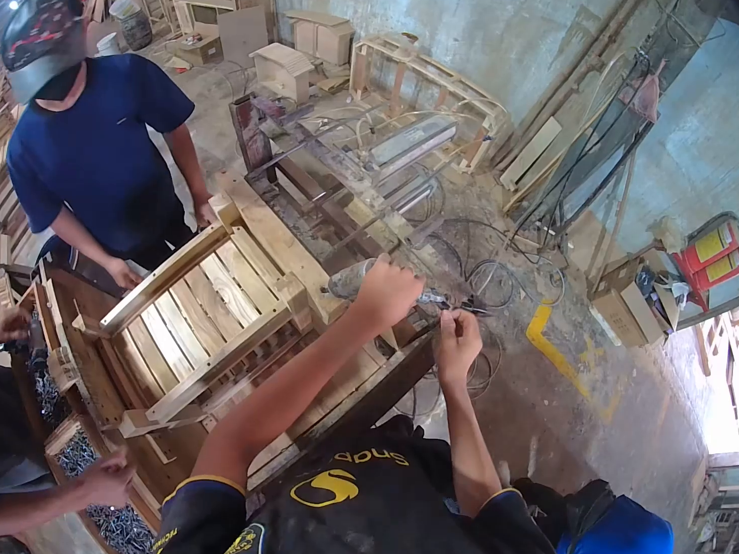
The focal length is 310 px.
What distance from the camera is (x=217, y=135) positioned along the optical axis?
1917 millimetres

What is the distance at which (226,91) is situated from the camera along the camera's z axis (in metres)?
2.057

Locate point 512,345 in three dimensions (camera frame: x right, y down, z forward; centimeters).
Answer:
(87.4, 40.7, 170.8)

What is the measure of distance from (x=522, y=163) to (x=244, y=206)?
73.34 inches

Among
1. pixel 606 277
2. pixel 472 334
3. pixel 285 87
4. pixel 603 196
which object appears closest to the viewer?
pixel 472 334

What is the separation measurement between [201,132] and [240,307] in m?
1.990

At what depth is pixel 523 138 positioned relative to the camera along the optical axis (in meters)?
1.734

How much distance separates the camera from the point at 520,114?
5.301ft

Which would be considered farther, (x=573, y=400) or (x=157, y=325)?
(x=573, y=400)

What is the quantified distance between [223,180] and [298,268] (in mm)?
282

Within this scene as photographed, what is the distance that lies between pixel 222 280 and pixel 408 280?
1.496 ft

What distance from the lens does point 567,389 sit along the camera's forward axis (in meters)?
1.626

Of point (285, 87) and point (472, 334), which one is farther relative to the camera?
point (285, 87)

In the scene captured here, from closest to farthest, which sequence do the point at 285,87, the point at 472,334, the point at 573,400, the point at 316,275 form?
the point at 472,334, the point at 316,275, the point at 573,400, the point at 285,87

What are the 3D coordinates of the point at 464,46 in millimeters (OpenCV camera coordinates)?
(616, -1438, 1476)

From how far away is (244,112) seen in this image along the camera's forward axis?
78.0 cm

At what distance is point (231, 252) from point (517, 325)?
169.4 cm

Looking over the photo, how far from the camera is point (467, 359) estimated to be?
46.8 cm

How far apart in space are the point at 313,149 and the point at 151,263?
72.9cm

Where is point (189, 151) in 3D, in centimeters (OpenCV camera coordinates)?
(-55.1, -39.5, 78.7)

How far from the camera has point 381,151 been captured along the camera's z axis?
0.752 metres

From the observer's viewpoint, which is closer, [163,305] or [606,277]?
[163,305]

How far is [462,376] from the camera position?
46.3cm
